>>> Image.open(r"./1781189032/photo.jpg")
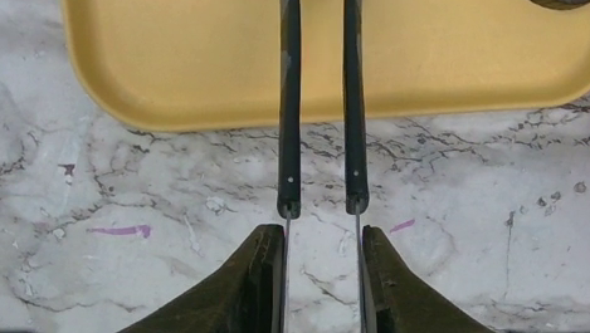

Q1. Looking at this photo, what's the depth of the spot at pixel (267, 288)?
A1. About 11.2 cm.

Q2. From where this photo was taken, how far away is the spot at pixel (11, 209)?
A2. Its depth is about 23.9 cm.

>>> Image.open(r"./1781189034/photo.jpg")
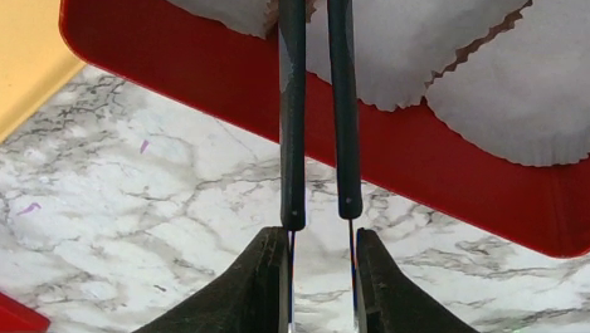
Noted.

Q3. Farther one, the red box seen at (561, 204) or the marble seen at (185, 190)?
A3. The marble is the more distant one.

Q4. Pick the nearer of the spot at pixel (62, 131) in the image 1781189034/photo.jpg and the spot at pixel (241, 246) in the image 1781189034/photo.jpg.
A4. The spot at pixel (62, 131) in the image 1781189034/photo.jpg is in front.

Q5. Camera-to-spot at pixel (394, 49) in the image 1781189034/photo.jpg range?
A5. Depth: 21.6 cm.

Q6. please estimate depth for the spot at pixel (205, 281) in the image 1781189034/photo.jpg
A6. It's roughly 39.7 cm from the lens.

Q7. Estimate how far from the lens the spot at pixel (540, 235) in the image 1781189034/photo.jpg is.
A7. 20.3 cm from the camera.

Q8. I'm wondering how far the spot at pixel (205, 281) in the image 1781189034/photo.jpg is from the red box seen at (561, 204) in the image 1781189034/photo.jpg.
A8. Roughly 25.9 cm.

